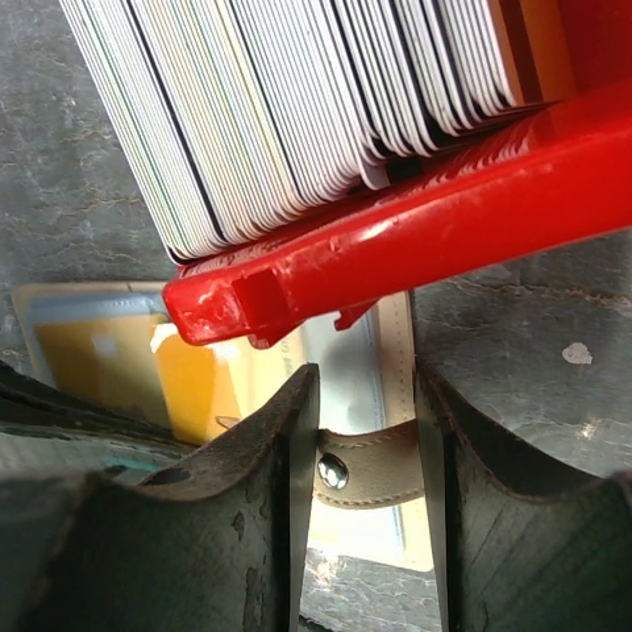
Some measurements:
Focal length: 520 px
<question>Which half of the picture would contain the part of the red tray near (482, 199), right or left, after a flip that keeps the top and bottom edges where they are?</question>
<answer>Left.</answer>
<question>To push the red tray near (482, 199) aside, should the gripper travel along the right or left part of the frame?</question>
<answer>Right.</answer>
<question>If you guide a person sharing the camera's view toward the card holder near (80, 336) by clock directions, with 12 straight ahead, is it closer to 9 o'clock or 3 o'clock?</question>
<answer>9 o'clock.</answer>
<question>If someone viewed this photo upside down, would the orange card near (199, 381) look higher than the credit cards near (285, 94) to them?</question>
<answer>Yes.</answer>
